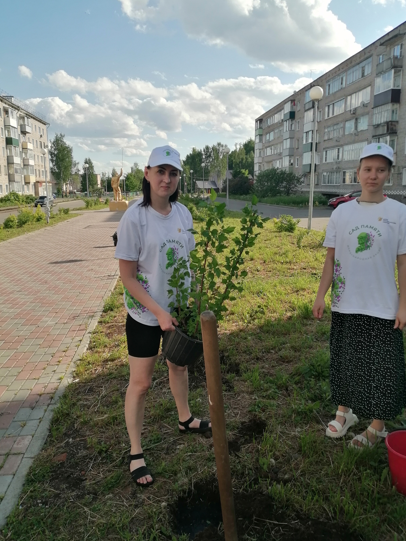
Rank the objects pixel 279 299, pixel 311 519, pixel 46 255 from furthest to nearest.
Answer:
pixel 46 255 → pixel 279 299 → pixel 311 519

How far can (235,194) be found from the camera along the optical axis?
2572 inches

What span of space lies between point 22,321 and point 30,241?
9.81m

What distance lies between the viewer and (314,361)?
385 centimetres

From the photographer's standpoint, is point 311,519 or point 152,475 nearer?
point 311,519

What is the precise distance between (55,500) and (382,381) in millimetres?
2057

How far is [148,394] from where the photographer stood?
3.58 m

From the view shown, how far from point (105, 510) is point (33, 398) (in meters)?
1.63

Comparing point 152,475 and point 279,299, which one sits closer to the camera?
point 152,475

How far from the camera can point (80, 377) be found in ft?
13.1

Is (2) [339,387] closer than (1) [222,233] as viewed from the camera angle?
No

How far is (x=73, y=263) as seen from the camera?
33.6ft

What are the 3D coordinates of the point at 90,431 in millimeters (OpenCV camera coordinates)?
(-829, 1186, 3042)

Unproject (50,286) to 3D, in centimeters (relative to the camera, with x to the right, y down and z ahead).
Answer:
(-290, 30, 785)

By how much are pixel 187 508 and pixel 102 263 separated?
8319mm

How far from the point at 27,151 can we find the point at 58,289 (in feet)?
216

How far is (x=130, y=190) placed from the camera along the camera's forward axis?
7860 centimetres

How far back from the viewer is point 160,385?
3.75m

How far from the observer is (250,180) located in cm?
6684

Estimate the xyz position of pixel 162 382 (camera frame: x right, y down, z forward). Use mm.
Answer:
(-373, 1030, 3808)

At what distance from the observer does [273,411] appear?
323 centimetres

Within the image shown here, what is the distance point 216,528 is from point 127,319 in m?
1.23

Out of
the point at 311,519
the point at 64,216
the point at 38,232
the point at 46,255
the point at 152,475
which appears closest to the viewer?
the point at 311,519
